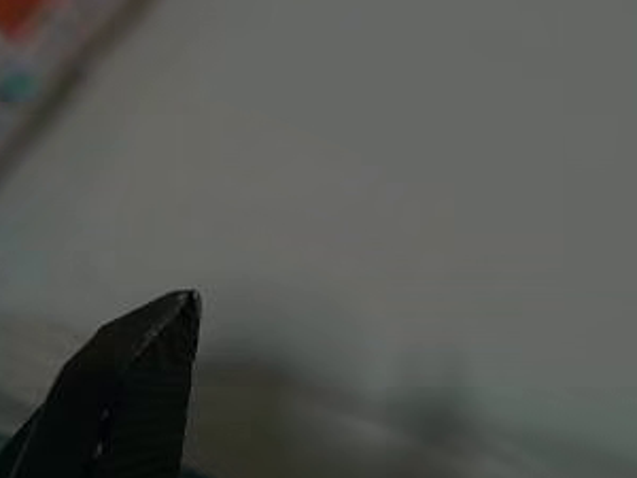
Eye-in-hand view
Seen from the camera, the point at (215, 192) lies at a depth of 14.4 in.
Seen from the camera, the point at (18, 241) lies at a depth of 14.0 in.
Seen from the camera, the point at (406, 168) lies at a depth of 14.8 in.
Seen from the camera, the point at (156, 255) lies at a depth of 14.0 in.
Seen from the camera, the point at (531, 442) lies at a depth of 13.8 in.
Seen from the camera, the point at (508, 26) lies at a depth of 15.9 in.
